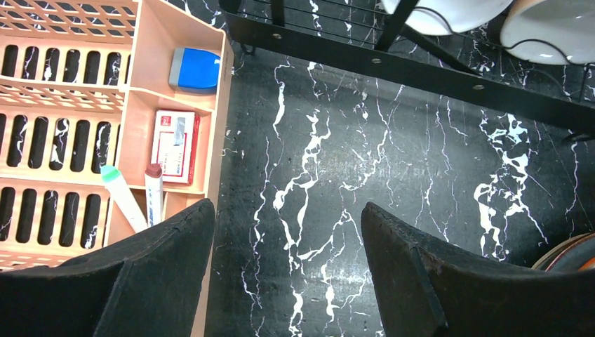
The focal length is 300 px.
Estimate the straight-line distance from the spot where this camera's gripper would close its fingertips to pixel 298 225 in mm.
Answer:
177

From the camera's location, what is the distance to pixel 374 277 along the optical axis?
0.127 metres

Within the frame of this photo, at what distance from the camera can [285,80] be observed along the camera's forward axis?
1.105 feet

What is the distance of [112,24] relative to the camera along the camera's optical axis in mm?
331

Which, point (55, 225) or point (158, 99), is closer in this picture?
point (158, 99)

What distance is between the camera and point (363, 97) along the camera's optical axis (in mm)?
334

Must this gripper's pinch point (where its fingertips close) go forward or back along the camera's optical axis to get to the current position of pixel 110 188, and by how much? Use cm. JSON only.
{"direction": "forward", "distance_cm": 7.2}

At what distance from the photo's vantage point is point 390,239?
106 millimetres

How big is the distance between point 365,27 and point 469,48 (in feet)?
0.389

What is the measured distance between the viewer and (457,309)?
0.210ft

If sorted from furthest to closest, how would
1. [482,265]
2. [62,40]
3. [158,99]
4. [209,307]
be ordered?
[62,40] → [209,307] → [158,99] → [482,265]

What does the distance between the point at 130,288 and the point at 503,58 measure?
41.1 centimetres

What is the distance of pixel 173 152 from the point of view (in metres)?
0.288

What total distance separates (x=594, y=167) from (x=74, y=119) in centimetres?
56.7

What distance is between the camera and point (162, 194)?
257 mm

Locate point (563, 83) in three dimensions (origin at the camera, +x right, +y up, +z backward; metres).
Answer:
(0.300, 0.097, -0.331)

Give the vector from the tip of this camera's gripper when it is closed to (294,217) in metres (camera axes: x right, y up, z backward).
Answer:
(0.005, -0.032, -0.173)

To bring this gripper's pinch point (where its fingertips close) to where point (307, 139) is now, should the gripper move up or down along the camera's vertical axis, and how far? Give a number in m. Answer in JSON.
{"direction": "up", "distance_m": 0.052}

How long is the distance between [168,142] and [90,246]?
0.150 meters

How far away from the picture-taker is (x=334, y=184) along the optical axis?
0.325 m

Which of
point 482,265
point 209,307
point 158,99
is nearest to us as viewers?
point 482,265

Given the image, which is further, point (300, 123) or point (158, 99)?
point (300, 123)

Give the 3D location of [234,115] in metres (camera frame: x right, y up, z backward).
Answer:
(-0.063, 0.062, -0.334)

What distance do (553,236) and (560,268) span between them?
5.2cm

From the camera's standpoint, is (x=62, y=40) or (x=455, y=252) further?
(x=62, y=40)

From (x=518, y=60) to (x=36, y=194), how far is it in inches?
21.85

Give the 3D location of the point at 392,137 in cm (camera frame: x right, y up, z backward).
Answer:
(10.9, 3.6, -32.9)
